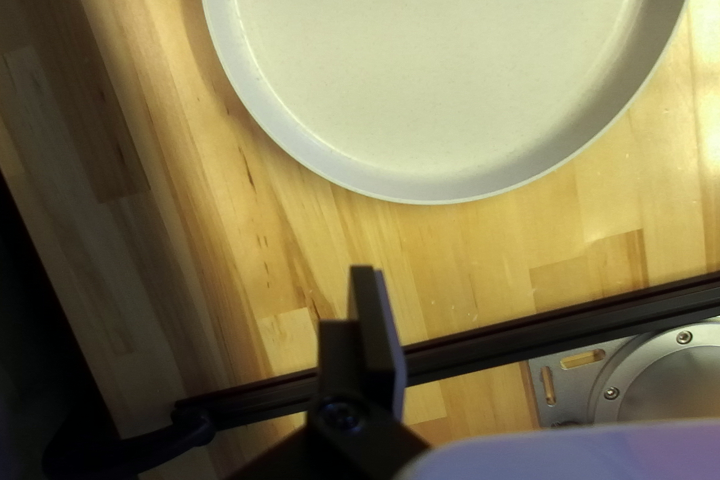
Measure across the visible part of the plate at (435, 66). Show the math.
Physical size ≈ 22.4 cm
Edges: (227, 75), (648, 75)
Size in pixels = 648 - 227 = 421 px
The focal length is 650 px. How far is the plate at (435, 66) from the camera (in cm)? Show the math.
Depth = focal length × physical size / size in pixels = 650 × 22.4 / 421 = 34.6 cm
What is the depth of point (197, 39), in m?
0.36
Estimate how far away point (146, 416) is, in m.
0.45
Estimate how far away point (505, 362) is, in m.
0.42
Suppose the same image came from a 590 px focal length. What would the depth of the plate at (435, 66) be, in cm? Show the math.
Depth = focal length × physical size / size in pixels = 590 × 22.4 / 421 = 31.4 cm
